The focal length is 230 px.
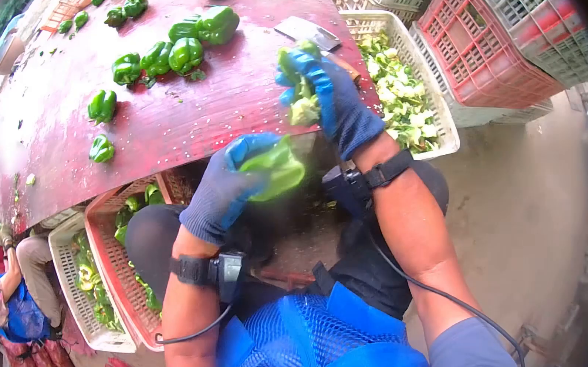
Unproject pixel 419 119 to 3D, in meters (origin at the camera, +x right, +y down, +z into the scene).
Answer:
(0.358, -0.189, 0.560)

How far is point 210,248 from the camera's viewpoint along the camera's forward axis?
265mm

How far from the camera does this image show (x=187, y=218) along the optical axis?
25.1 cm

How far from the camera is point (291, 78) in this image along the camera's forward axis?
0.290 meters

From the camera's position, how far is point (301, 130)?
0.427 metres

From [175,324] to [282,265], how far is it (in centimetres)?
55.2

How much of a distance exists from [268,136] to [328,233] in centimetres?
53.9

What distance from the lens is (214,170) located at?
26.2 centimetres

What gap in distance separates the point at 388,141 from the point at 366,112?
46 mm

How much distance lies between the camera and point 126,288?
0.526 metres

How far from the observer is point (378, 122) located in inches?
10.17

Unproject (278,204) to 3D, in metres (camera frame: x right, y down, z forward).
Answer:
(-0.053, 0.070, 0.769)

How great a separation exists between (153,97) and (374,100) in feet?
1.689

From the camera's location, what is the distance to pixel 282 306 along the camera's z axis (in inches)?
11.34

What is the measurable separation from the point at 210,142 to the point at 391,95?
476mm

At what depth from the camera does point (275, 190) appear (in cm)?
30.2

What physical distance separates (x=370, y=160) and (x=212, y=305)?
0.281 m

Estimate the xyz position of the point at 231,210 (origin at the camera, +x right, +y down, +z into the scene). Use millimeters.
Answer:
(-73, 31, 257)
